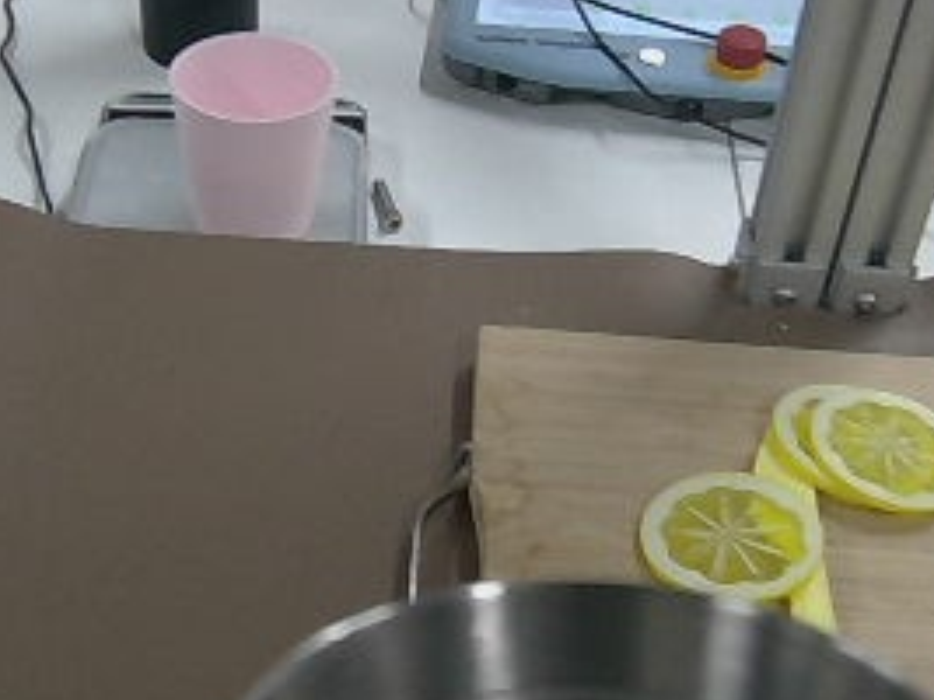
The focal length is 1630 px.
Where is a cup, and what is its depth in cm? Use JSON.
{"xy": [253, 92], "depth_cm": 73.6}
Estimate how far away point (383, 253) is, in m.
0.67
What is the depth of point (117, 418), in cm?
58.9
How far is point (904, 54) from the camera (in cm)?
58.2
